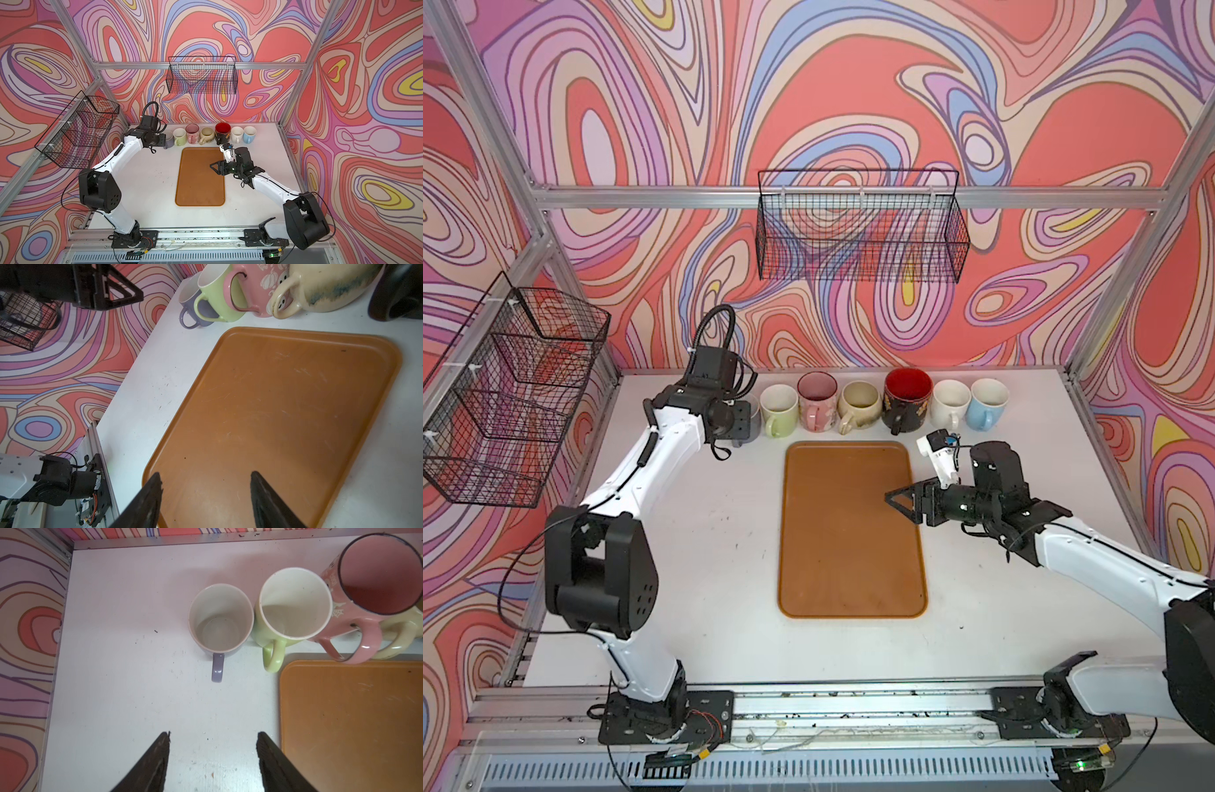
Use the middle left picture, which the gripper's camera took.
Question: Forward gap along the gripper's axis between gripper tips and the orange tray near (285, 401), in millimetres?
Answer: 126

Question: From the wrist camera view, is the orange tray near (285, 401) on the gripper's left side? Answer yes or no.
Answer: No.

